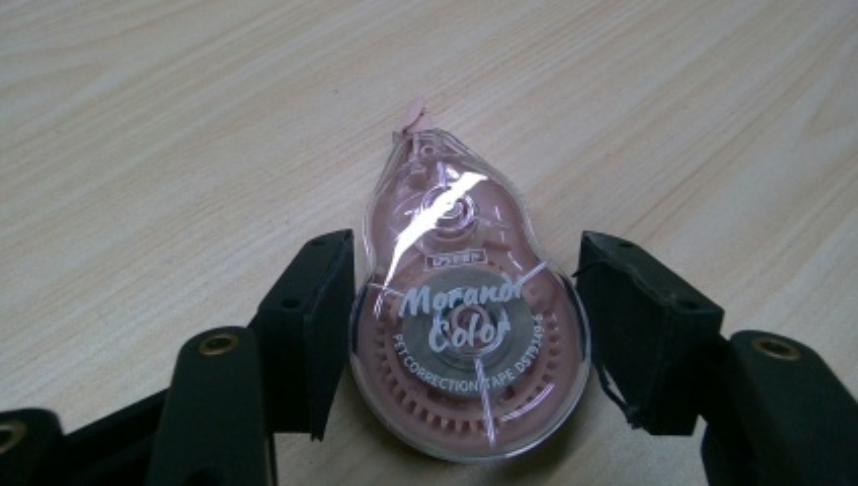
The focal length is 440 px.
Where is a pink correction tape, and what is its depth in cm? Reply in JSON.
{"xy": [468, 335], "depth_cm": 8.0}
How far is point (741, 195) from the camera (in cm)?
12.6
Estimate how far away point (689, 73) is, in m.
0.15
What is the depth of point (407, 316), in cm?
8.1
